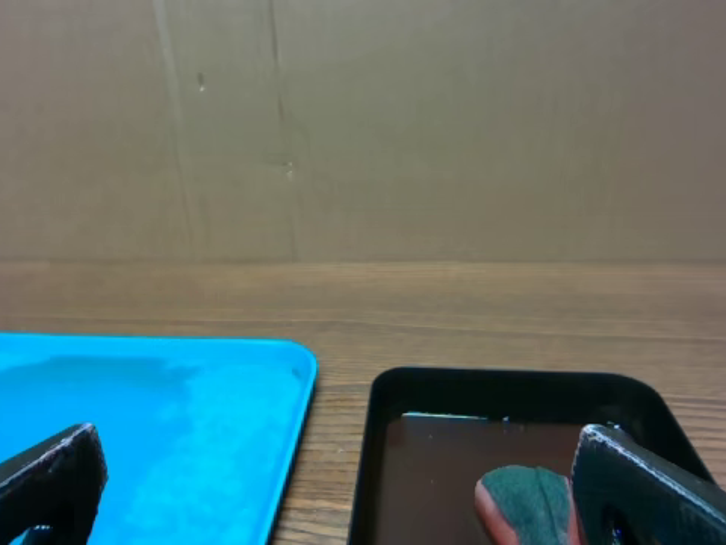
Query: the move, not forward, that aims the claw at the sponge @ (527, 501)? Use cm. Answer in a sentence.
Result: Slide 10.3 cm right and 15.3 cm down.
Query: Along the approach direction, how far is the sponge @ (527, 501) past the fingertips? Use cm. Tell me briefly.
Result: Looks like 11.7 cm.
